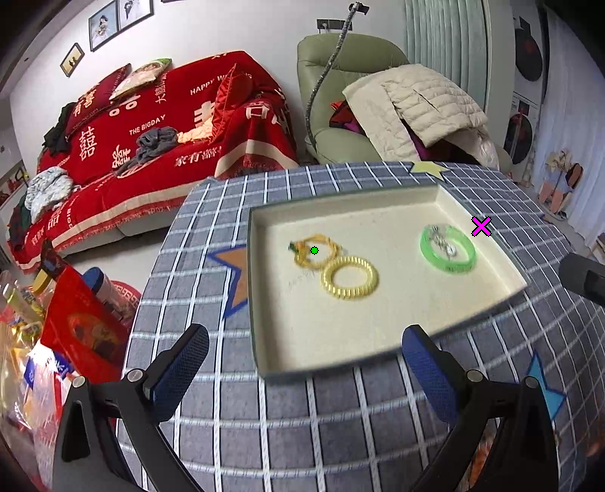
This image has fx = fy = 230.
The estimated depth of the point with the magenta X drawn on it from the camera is 238 mm.
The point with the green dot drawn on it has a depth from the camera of 266 mm.
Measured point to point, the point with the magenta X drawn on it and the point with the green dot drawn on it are 224 mm apart.
